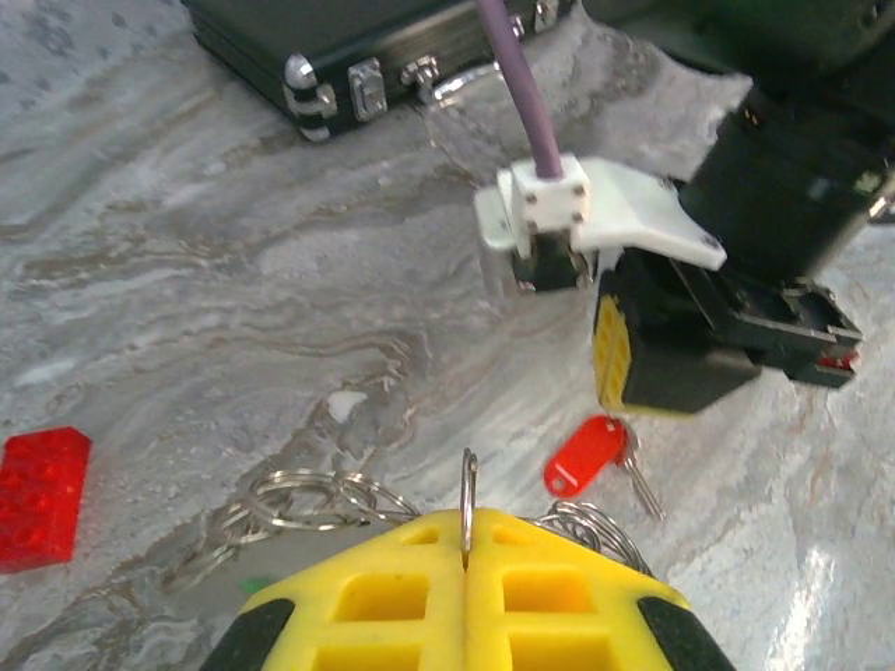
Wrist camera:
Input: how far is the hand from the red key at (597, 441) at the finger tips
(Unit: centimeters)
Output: 20.0 centimeters
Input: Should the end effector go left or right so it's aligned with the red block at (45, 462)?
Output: left
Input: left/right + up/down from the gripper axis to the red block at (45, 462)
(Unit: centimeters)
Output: 20.2 centimeters left, 9.7 centimeters down
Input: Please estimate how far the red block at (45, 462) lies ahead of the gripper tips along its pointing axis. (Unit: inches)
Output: 5.5 inches
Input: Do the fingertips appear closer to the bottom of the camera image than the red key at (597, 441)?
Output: yes
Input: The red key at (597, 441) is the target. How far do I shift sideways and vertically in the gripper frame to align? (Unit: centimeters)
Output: 7.0 centimeters right, 9.6 centimeters down
